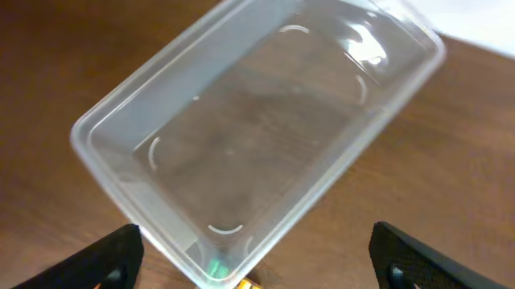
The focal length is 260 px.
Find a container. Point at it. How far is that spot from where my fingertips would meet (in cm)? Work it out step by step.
Where the fingertips would meet: pixel (255, 237), depth ≈ 9.5 cm
Container: pixel (220, 140), depth ≈ 32.2 cm
Ahead = object depth − fingertip depth = 32.2 − 9.5 = 22.7 cm
Right of the fingertips ≈ -4.5 cm
Down from the fingertips ≈ -4.0 cm
Distance = √(ahead² + right² + down²) = √(22.7² + (-4.5)² + (-4.0)²) = 23.5 cm
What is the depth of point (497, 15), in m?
0.33
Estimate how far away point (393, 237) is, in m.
0.08
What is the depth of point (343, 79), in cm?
35.2
